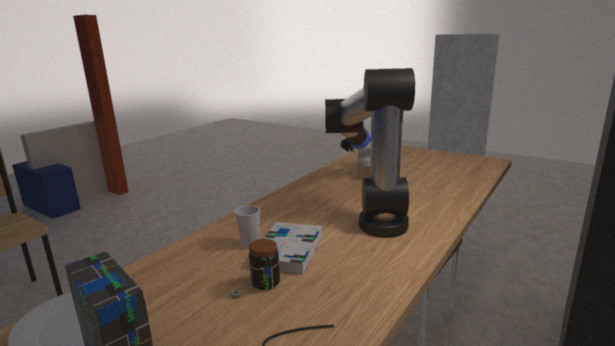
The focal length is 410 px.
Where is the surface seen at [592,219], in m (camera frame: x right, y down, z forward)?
(0.872, 0.142, 1.262)

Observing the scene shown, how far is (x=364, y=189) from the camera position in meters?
1.125

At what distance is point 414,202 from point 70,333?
0.985 m

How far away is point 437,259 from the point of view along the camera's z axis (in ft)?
3.287

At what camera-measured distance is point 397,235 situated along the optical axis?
1.110 meters

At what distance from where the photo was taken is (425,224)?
118.1 cm

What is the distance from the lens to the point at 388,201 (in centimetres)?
109.1

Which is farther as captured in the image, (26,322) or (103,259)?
(26,322)

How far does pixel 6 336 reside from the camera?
0.786 meters

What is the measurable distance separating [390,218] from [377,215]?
3.6cm

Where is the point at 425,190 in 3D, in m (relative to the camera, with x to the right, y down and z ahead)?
(0.407, 0.060, 1.422)

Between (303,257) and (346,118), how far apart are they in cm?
44.7

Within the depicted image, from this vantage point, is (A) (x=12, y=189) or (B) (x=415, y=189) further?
(A) (x=12, y=189)

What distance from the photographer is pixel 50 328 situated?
797 mm

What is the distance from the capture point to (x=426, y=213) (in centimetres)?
125.0

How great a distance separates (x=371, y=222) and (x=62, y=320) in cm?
74.8

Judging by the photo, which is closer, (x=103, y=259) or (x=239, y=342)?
(x=103, y=259)
